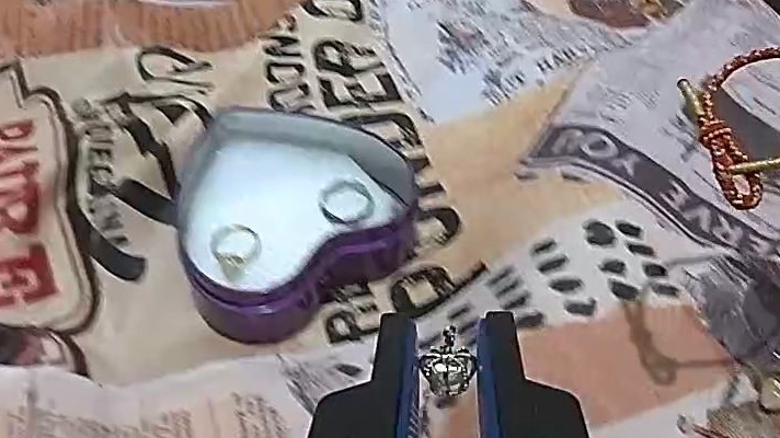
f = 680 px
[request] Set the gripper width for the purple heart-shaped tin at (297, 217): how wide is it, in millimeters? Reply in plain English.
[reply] To fit around the purple heart-shaped tin at (297, 217), the fingers should spread 98 mm.
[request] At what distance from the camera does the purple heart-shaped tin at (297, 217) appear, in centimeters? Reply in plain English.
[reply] Along the camera's viewing axis, the purple heart-shaped tin at (297, 217) is 26.4 cm out.
